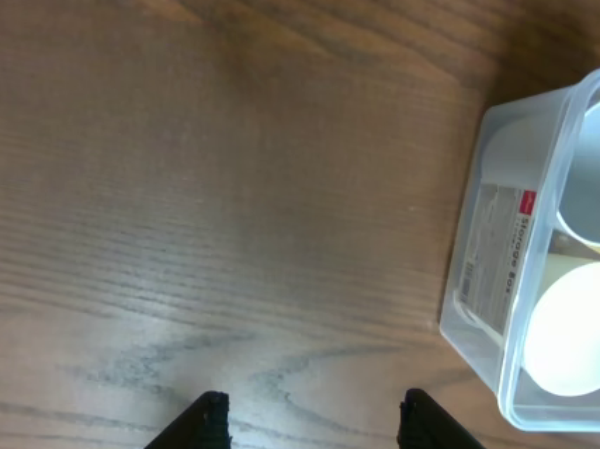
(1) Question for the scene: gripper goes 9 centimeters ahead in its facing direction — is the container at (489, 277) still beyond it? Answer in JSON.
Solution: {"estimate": true}
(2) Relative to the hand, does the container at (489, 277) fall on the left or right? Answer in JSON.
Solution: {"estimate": "right"}
